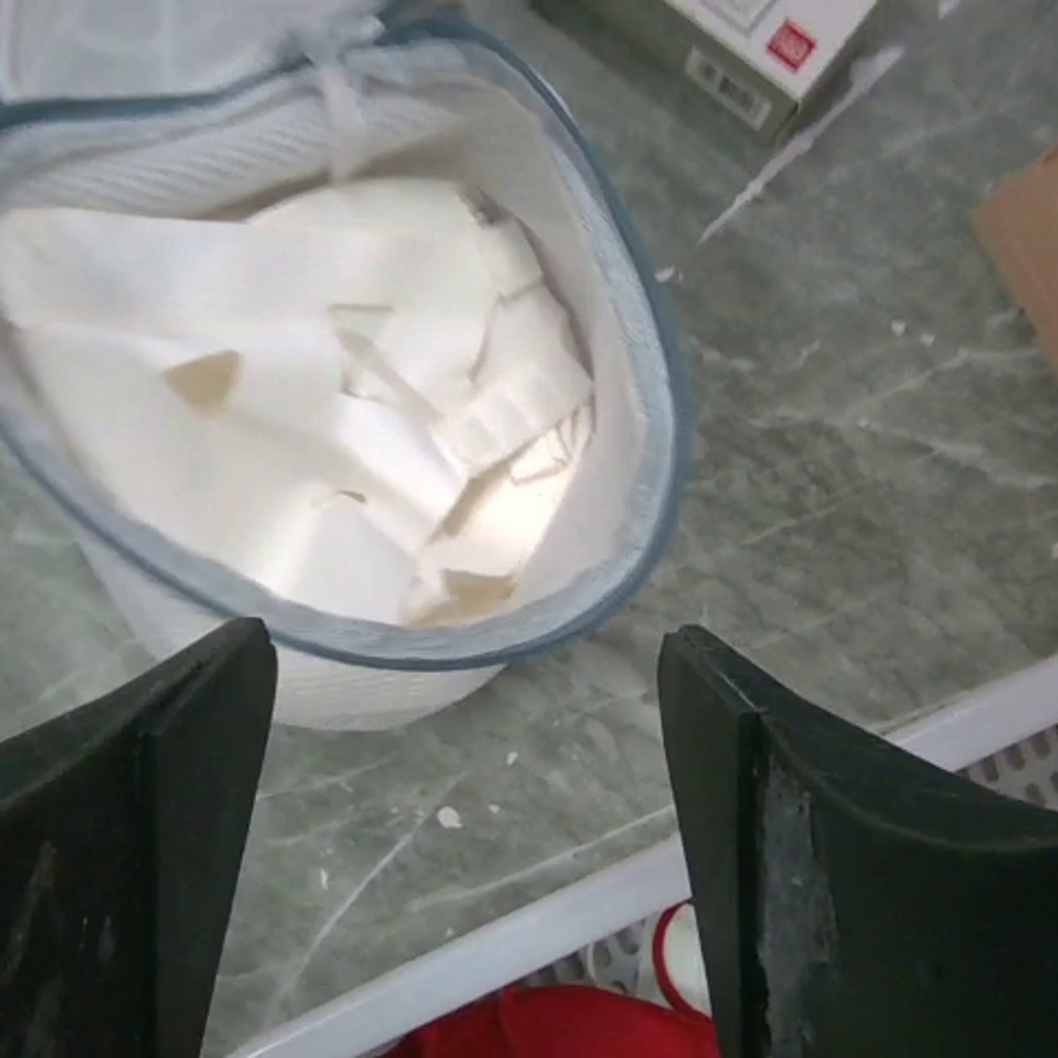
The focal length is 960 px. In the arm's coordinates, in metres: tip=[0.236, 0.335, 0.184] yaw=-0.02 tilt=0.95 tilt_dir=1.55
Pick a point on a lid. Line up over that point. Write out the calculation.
Lid: pixel (78, 49)
Where the gripper would land: (475, 634)
Gap right in the picture ~ -0.121 m
Gap up in the picture ~ 0.169 m
Picture right, in the arm's axes = (cos(yaw), sin(yaw)) = (cos(-0.02), sin(-0.02)) = (1.000, -0.020)
Picture up, in the arm's axes = (-sin(yaw), cos(yaw)) = (0.020, 1.000)
Move = gap right * picture right + gap up * picture up = -0.121 * (1.000, -0.020) + 0.169 * (0.020, 1.000) = (-0.118, 0.171) m
Goal = tip + move = (0.236, 0.335) + (-0.118, 0.171) = (0.118, 0.506) m
Length of the move = sqrt((-0.118)**2 + 0.171**2) = 0.208 m
Lined up to begin with (within 0.02 m)? 0.208 >= 0.02, so no
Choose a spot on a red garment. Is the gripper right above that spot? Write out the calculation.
Red garment: pixel (565, 1019)
Where the gripper would land: (475, 634)
Gap right in the picture ~ 0.023 m
Gap up in the picture ~ -0.120 m
Picture right, in the arm's axes = (cos(yaw), sin(yaw)) = (cos(-0.02), sin(-0.02)) = (1.000, -0.020)
Picture up, in the arm's axes = (-sin(yaw), cos(yaw)) = (0.020, 1.000)
Move = gap right * picture right + gap up * picture up = 0.023 * (1.000, -0.020) + (-0.120) * (0.020, 1.000) = (0.021, -0.120) m
Goal = tip + move = (0.236, 0.335) + (0.021, -0.120) = (0.257, 0.215) m
Length of the move = sqrt(0.021**2 + (-0.120)**2) = 0.122 m
Lined up (within 0.02 m)? 0.122 >= 0.02, so no
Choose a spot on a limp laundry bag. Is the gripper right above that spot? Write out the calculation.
Limp laundry bag: pixel (195, 109)
Where the gripper would land: (475, 634)
Gap right in the picture ~ -0.072 m
Gap up in the picture ~ 0.128 m
Picture right, in the arm's axes = (cos(yaw), sin(yaw)) = (cos(-0.02), sin(-0.02)) = (1.000, -0.020)
Picture up, in the arm's axes = (-sin(yaw), cos(yaw)) = (0.020, 1.000)
Move = gap right * picture right + gap up * picture up = -0.072 * (1.000, -0.020) + 0.128 * (0.020, 1.000) = (-0.069, 0.129) m
Goal = tip + move = (0.236, 0.335) + (-0.069, 0.129) = (0.167, 0.464) m
Length of the move = sqrt((-0.069)**2 + 0.129**2) = 0.146 m
Lined up (within 0.02 m)? 0.146 >= 0.02, so no
